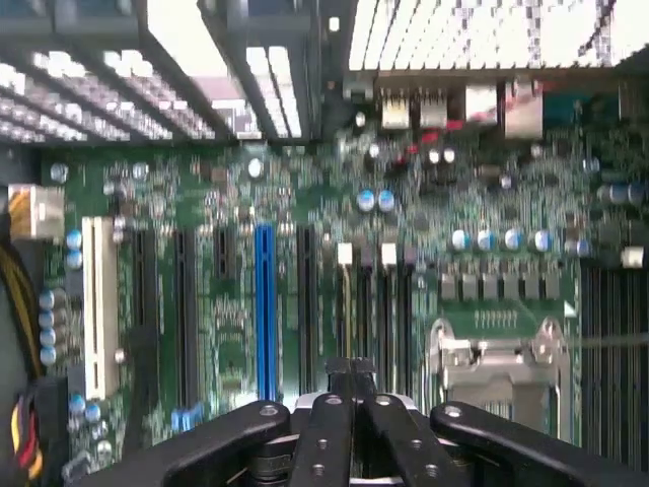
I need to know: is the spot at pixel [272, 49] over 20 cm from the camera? No
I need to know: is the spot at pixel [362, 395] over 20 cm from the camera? No
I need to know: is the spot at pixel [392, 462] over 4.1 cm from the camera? Yes
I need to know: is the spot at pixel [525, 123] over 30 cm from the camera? No
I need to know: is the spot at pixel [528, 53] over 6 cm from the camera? Yes
